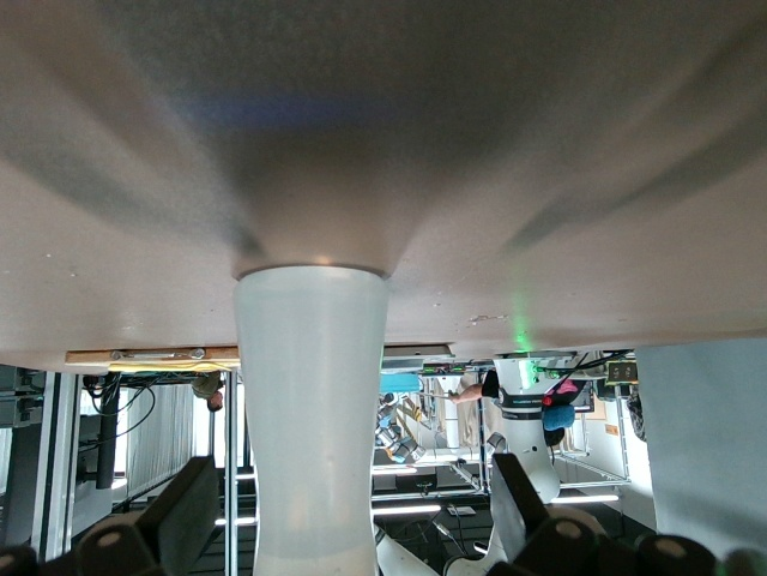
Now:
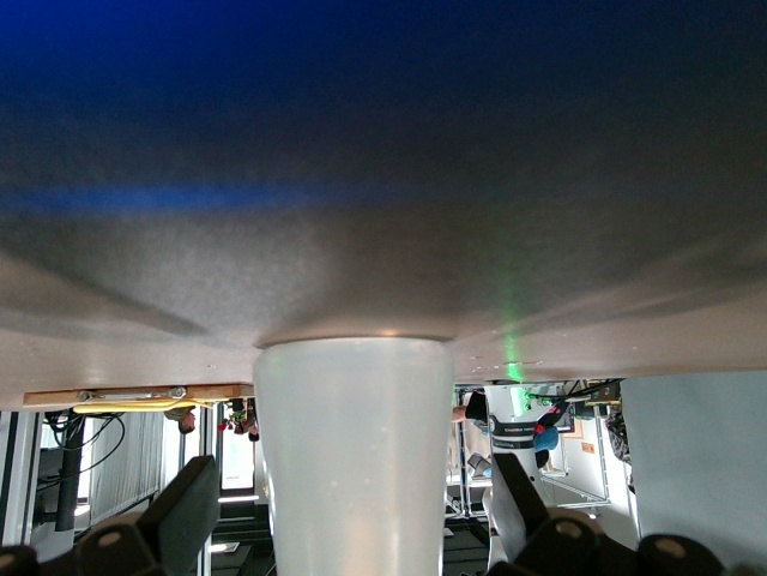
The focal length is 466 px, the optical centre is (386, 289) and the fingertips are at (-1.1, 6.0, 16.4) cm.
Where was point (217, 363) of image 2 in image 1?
[218, 307]
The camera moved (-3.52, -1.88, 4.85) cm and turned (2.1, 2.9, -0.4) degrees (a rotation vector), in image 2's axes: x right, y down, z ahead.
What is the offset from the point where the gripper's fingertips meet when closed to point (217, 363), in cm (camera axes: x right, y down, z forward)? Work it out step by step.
In image 1: (218, 307)
Lens distortion: small
Corrected for the turn = (218, 307) rotated by (-2.1, -2.9, 0.4) degrees = (190, 323)
Shift in y = 323 − 363 = -40 px
Pixels from centre = 323 − 289 = 34 px
Depth = (focal length × move down − pixels from centre × move ahead) ÷ shift = (466 × (-1.88) − 34 × 4.85) ÷ (-40) = (-876.08 − 164.9) ÷ (-40) = -1040.98 ÷ (-40) = 26.0 cm
Right of the camera = (x − centre x) × depth ÷ focal length = (217 − 386) × 26.0 ÷ 466 = -9.4 cm
Down from the camera = (y − centre y) × depth ÷ focal length = (363 − 289) × 26.0 ÷ 466 = 4.1 cm
Offset = (right, down, depth) − fingertips = (-9.4, 4.1, 26.0) − (-1.1, 6.0, 16.4) = (-8.3, -1.9, 9.6) cm
Between the fingers? no
